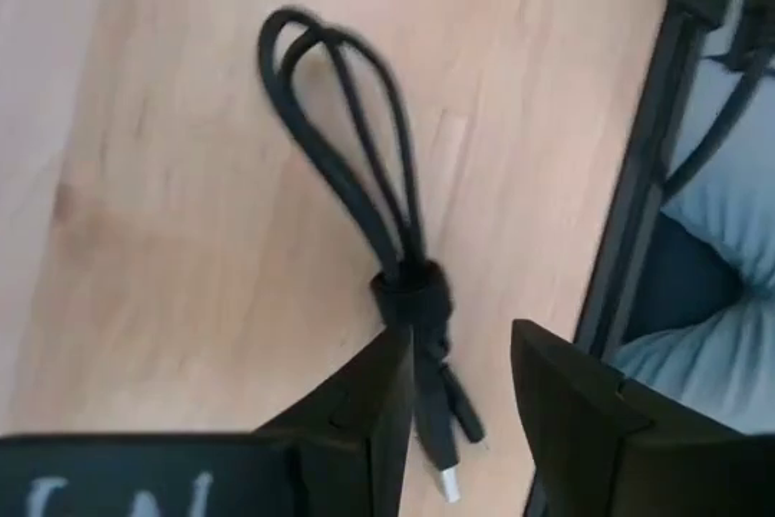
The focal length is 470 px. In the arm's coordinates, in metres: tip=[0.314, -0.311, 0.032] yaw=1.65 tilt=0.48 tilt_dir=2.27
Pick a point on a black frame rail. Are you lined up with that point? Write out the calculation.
Black frame rail: pixel (635, 216)
Spot straight below the gripper: (421, 322)
Offset right in the picture ≈ 0.085 m
Offset up in the picture ≈ 0.031 m
Picture right, in the arm's axes = (cos(yaw), sin(yaw)) = (cos(1.65), sin(1.65)) = (-0.079, 0.997)
Picture up, in the arm's axes = (-sin(yaw), cos(yaw)) = (-0.997, -0.079)
Move = offset right × picture right + offset up × picture up = 0.085 × (-0.079, 0.997) + 0.031 × (-0.997, -0.079) = (-0.038, 0.082) m
New position = tip + move = (0.314, -0.311) + (-0.038, 0.082) = (0.276, -0.229) m
Distance to move = √((-0.038)² + 0.082²) = 0.090 m
Lined up (within 0.02 m)? 0.090 ≥ 0.02, so no
